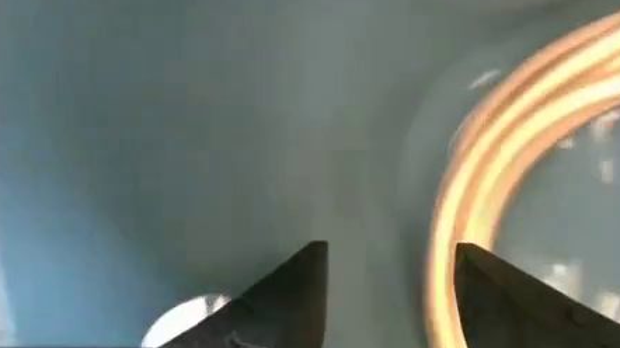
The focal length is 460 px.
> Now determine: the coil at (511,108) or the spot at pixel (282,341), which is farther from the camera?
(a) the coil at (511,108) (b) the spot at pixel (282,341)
a
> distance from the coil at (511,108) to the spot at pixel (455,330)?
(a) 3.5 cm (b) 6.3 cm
b
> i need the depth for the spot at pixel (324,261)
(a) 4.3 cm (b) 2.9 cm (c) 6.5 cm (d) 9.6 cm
d
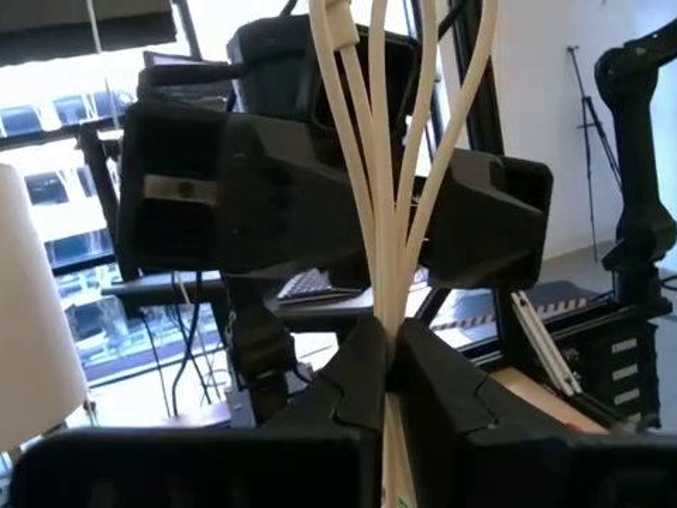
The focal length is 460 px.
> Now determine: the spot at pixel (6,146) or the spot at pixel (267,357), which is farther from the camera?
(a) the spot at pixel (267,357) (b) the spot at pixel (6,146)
b
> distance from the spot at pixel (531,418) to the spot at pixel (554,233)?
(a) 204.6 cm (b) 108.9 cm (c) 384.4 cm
c
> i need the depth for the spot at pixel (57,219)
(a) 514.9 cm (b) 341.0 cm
b
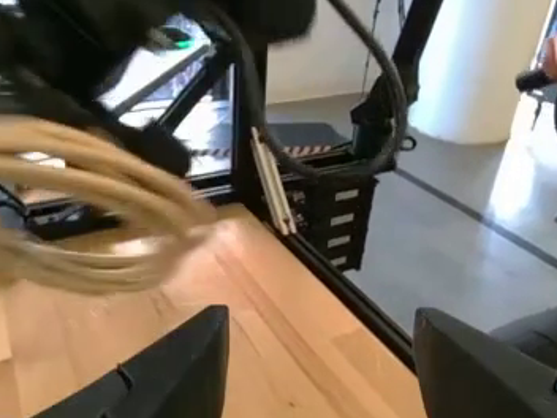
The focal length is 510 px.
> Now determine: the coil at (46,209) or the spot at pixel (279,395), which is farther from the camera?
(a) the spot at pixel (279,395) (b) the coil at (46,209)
b
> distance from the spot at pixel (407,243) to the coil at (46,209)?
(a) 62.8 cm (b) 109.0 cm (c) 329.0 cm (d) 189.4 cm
d
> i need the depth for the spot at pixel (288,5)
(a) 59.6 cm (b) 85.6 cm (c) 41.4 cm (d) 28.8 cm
d
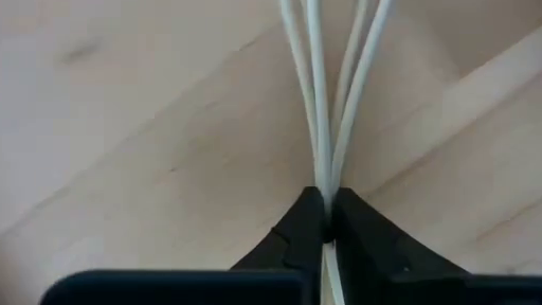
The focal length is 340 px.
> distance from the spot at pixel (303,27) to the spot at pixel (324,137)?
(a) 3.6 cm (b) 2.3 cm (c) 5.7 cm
a
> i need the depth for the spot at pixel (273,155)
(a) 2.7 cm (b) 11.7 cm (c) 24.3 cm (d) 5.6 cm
b
